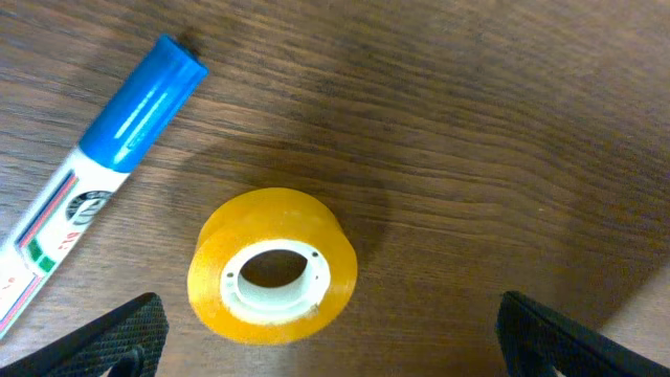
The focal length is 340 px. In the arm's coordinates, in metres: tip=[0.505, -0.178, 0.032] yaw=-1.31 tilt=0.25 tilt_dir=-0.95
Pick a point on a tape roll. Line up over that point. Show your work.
Tape roll: at (273, 265)
Spot straight below the gripper: (318, 267)
Offset right in the image ≈ -0.014 m
Offset up in the image ≈ -0.010 m
Image right, in the arm's axes = (cos(yaw), sin(yaw)) = (cos(-1.31), sin(-1.31)) = (0.258, -0.966)
Image up, in the arm's axes = (-sin(yaw), cos(yaw)) = (0.966, 0.258)
Move = offset right · image right + offset up · image up = -0.014 · (0.258, -0.966) + (-0.010) · (0.966, 0.258) = (-0.013, 0.011) m
New position = tip + move = (0.505, -0.178) + (-0.013, 0.011) = (0.492, -0.167) m
Length of the move = √((-0.013)² + 0.011²) = 0.017 m
Lined up before moving (within 0.02 m)? 0.017 < 0.02, so yes
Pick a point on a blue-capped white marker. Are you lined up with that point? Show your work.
Blue-capped white marker: at (105, 179)
Spot straight below the gripper: (318, 267)
Offset right in the image ≈ -0.059 m
Offset up in the image ≈ 0.033 m
Image right, in the arm's axes = (cos(yaw), sin(yaw)) = (cos(-1.31), sin(-1.31)) = (0.258, -0.966)
Image up, in the arm's axes = (-sin(yaw), cos(yaw)) = (0.966, 0.258)
Move = offset right · image right + offset up · image up = -0.059 · (0.258, -0.966) + 0.033 · (0.966, 0.258) = (0.017, 0.066) m
New position = tip + move = (0.505, -0.178) + (0.017, 0.066) = (0.522, -0.112) m
Length of the move = √(0.017² + 0.066²) = 0.068 m
Lined up (within 0.02 m)? 0.068 ≥ 0.02, so no
